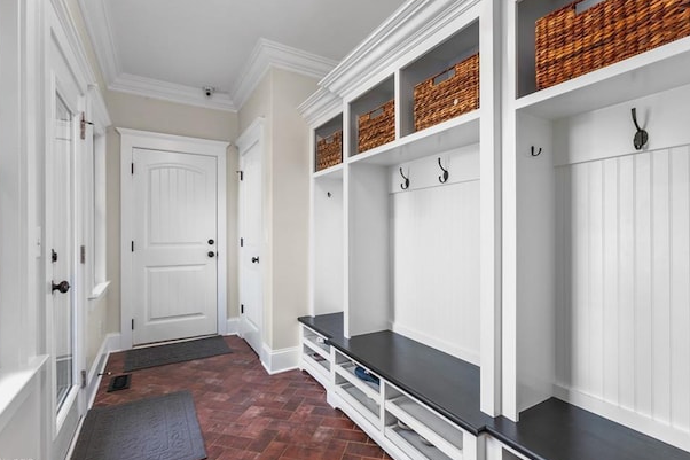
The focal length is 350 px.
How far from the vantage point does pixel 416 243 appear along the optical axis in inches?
89.2

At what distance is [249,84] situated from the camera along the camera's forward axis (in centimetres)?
344

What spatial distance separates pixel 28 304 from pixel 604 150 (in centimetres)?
229

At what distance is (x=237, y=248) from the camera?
409 cm

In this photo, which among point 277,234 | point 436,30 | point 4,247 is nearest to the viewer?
point 4,247

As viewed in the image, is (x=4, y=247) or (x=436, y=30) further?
(x=436, y=30)

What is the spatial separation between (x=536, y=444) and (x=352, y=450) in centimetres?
106

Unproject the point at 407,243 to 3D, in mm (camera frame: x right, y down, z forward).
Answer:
(426, 91, 2349)

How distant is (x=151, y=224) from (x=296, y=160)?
70.7 inches

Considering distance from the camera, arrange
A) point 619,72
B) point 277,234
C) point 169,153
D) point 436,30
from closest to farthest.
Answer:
point 619,72 → point 436,30 → point 277,234 → point 169,153

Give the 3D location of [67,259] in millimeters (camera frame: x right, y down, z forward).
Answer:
(-1622, 172, 2068)

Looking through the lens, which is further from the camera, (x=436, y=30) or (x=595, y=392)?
(x=436, y=30)

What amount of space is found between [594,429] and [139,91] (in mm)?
4406

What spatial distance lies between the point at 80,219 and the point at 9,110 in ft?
4.26

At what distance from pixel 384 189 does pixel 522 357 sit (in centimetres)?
142

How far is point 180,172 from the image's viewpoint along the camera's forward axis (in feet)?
12.5

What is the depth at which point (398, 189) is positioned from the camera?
2.40 metres

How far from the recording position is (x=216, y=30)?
8.89 feet

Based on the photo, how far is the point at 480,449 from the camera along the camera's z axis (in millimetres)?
1349

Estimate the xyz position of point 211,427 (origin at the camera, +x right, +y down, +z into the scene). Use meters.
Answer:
(-0.82, 1.21, 2.17)

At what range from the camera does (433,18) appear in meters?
1.61

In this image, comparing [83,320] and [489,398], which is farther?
[83,320]

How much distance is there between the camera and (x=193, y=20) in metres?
2.58
